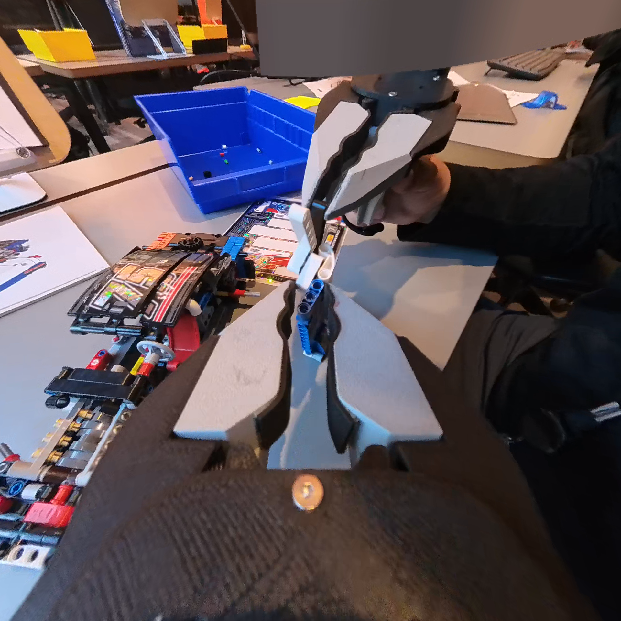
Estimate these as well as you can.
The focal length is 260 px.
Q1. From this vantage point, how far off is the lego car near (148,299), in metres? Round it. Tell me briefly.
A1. The lego car near (148,299) appears at a camera distance of 0.18 m.

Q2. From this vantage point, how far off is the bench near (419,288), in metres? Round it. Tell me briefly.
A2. The bench near (419,288) appears at a camera distance of 0.29 m.

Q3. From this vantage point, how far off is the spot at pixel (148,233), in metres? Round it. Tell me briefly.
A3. The spot at pixel (148,233) appears at a camera distance of 0.35 m.

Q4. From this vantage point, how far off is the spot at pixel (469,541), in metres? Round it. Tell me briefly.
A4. The spot at pixel (469,541) appears at a camera distance of 0.04 m.

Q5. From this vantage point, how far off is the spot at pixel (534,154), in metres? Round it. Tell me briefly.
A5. The spot at pixel (534,154) appears at a camera distance of 0.34 m.

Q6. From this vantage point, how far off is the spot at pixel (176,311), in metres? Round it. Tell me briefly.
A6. The spot at pixel (176,311) appears at a camera distance of 0.17 m.

